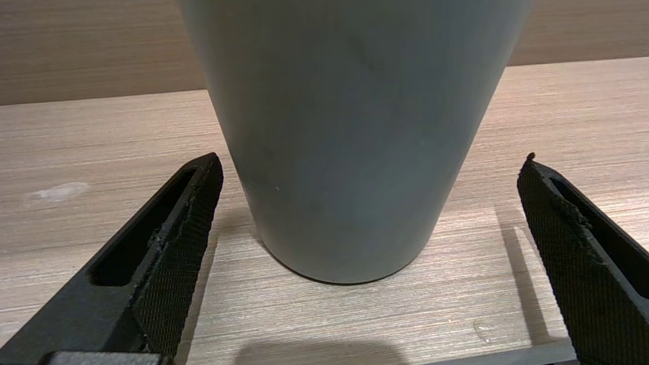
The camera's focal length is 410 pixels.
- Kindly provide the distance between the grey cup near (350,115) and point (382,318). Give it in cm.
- 7.1 cm.
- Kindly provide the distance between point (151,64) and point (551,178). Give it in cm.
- 17.3 cm.
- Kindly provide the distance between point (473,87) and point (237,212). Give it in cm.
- 9.8 cm.
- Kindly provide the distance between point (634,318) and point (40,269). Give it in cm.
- 15.5 cm.
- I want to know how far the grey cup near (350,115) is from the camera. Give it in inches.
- 2.6 in.
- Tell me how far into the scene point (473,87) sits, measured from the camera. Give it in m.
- 0.068 m.
